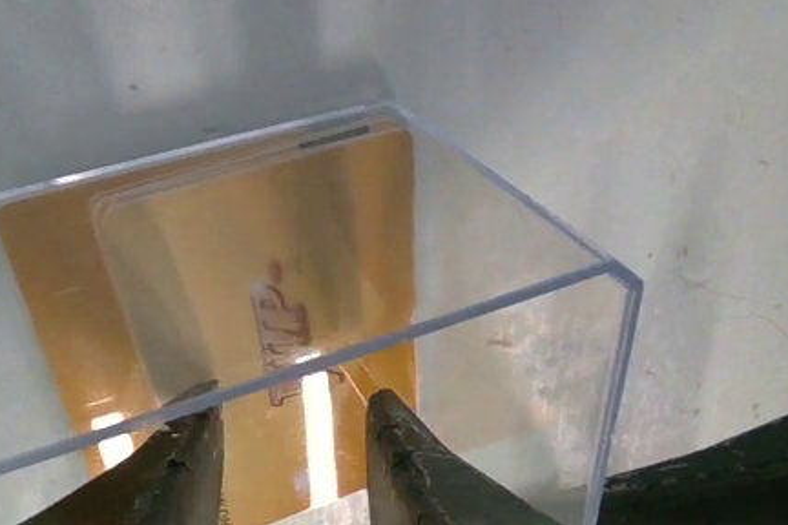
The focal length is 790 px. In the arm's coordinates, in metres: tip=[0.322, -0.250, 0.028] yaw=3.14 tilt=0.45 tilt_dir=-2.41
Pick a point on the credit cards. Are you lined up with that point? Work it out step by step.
Credit cards: at (252, 261)
Going straight down, the gripper lands at: (283, 393)
Error right in the image ≈ -0.004 m
Error up in the image ≈ 0.028 m
Image right, in the arm's axes = (cos(yaw), sin(yaw)) = (cos(3.14), sin(3.14)) = (-1.000, 0.002)
Image up, in the arm's axes = (-sin(yaw), cos(yaw)) = (-0.002, -1.000)
Move = error right * image right + error up * image up = -0.004 * (-1.000, 0.002) + 0.028 * (-0.002, -1.000) = (0.004, -0.028) m
Goal = tip + move = (0.322, -0.250) + (0.004, -0.028) = (0.326, -0.278) m
Length of the move = sqrt(0.004^2 + (-0.028)^2) = 0.028 m
Lined up (within 0.02 m)? 0.028 >= 0.02, so no
